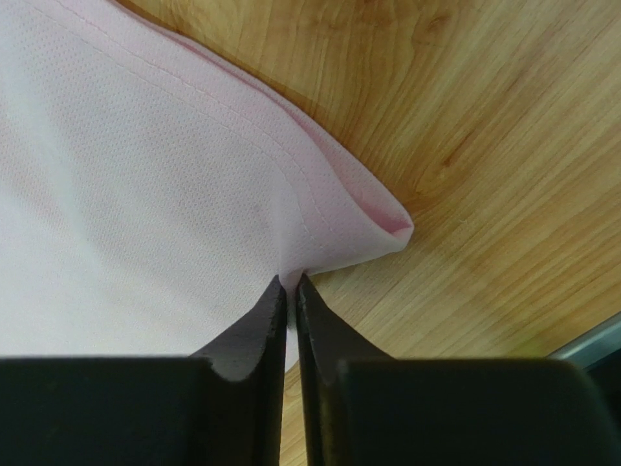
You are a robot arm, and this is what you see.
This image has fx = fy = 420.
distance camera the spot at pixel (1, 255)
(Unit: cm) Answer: 18
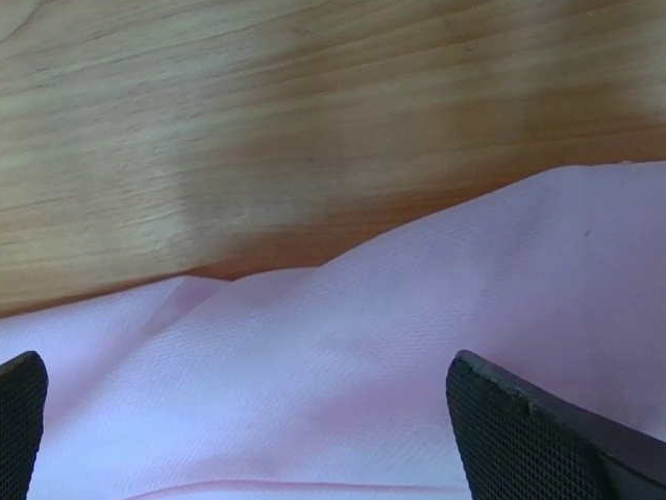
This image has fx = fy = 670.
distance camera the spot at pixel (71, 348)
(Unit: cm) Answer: 21
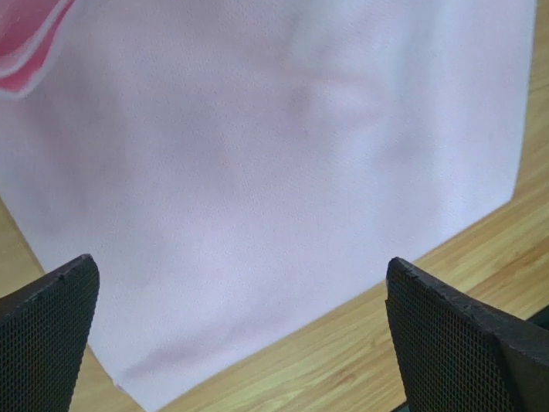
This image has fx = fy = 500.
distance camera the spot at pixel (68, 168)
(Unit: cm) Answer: 17
